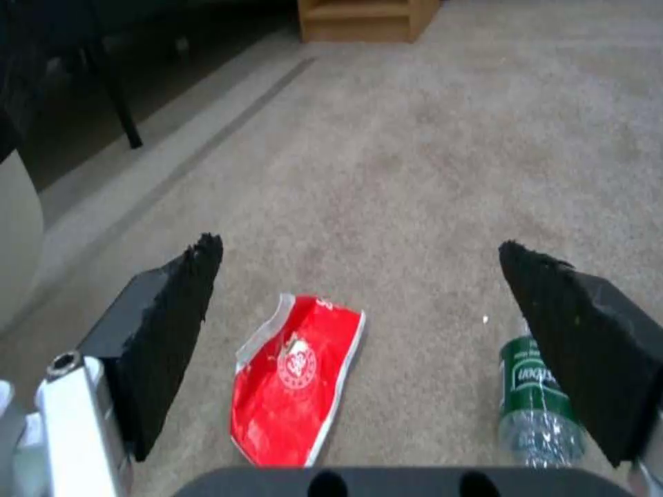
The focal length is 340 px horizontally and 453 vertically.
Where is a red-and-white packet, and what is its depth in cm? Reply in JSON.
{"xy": [293, 363], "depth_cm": 33.2}
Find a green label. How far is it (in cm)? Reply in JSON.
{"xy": [530, 388], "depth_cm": 26.0}
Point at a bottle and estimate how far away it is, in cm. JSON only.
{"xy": [542, 435], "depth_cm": 24.4}
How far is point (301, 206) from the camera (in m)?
0.558
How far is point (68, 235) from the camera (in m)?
0.604
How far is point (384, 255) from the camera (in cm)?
45.9
